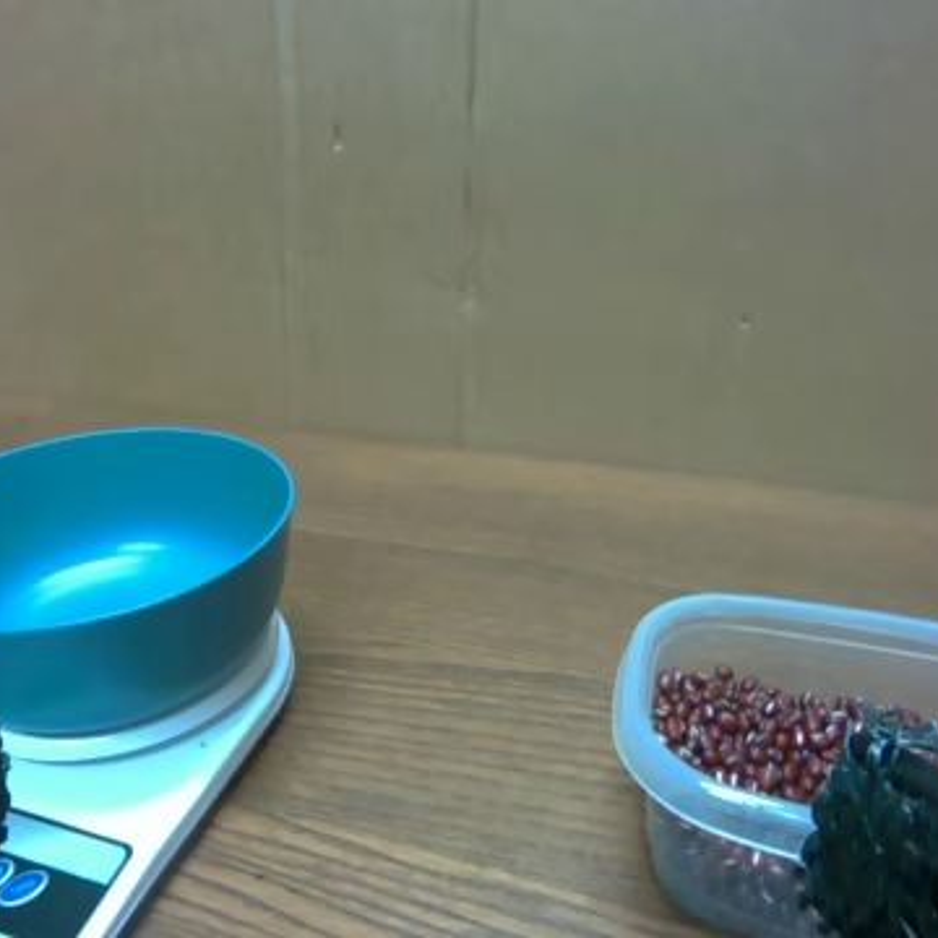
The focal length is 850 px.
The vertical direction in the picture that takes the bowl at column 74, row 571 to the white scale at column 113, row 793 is down.
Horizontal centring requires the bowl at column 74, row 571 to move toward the right.
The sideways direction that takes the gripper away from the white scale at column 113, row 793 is right.
